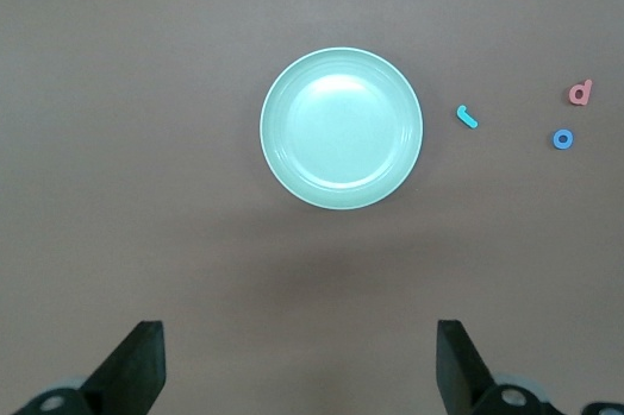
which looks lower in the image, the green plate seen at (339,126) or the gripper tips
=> the gripper tips
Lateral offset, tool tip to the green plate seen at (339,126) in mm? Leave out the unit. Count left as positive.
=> -21
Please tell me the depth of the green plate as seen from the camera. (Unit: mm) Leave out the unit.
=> 581
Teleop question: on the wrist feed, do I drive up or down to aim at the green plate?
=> up
